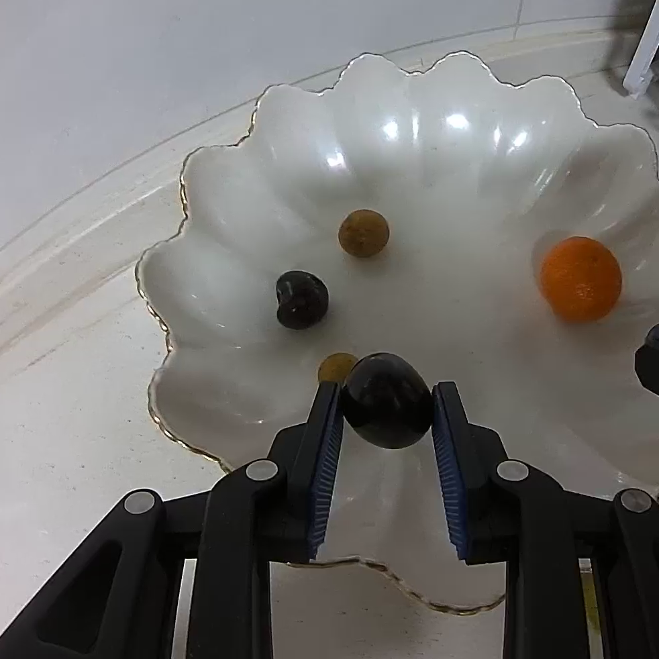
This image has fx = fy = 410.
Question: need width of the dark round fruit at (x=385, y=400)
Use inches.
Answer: about 1.1 in

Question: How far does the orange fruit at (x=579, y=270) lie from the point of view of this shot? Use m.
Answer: about 0.193 m

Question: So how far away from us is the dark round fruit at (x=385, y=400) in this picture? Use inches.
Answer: about 4.3 in

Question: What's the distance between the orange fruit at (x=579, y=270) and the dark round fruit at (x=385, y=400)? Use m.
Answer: about 0.134 m

